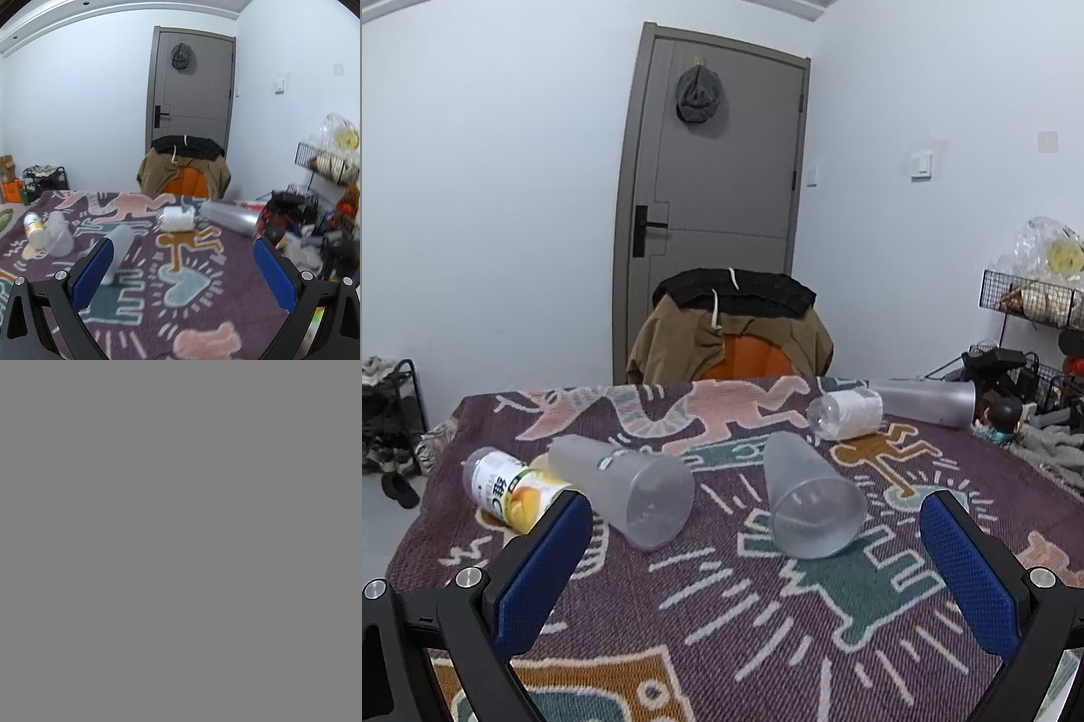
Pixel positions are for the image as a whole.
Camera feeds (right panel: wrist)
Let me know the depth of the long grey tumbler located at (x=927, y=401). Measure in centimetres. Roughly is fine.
around 61 cm
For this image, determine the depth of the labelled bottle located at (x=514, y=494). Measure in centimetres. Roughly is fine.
around 28 cm
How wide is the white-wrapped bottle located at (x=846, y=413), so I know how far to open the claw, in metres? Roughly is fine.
around 0.07 m
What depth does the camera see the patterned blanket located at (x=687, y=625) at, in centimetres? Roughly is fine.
around 24 cm
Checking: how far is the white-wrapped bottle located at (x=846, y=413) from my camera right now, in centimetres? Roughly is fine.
around 52 cm
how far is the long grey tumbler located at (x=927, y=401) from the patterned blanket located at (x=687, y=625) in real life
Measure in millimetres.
around 514 mm
